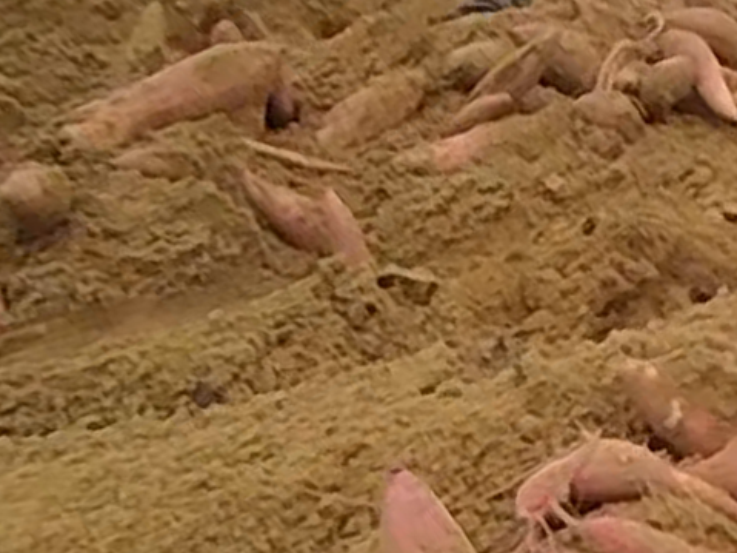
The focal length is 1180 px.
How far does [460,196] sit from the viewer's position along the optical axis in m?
1.432

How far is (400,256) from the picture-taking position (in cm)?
135.8

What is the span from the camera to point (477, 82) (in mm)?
1618

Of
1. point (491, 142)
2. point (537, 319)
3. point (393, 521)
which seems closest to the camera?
point (393, 521)

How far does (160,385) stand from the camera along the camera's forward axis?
103.1cm

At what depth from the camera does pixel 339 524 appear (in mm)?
786

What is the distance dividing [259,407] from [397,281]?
0.219 m

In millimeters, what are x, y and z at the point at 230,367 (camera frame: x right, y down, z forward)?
(-121, 80, 1060)

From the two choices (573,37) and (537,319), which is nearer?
(537,319)

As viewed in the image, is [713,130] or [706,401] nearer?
[706,401]

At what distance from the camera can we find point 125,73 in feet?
4.529

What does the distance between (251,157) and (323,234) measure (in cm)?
13.2

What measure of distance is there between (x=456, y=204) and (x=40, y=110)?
478mm

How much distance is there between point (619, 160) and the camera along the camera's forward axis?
5.022ft

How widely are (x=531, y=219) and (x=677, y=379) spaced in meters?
0.611

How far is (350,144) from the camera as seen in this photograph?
1505 mm

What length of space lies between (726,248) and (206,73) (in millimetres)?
630

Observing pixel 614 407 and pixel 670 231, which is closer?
pixel 614 407

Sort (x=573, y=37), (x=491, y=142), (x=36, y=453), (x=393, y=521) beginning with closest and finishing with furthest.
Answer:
(x=393, y=521) → (x=36, y=453) → (x=491, y=142) → (x=573, y=37)

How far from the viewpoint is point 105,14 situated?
1963 millimetres

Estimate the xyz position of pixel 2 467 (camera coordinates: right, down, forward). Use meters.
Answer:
(-0.258, 0.135, 0.867)

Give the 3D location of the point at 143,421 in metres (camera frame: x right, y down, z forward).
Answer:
(-0.182, 0.118, 0.990)

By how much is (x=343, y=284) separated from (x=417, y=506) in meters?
0.472
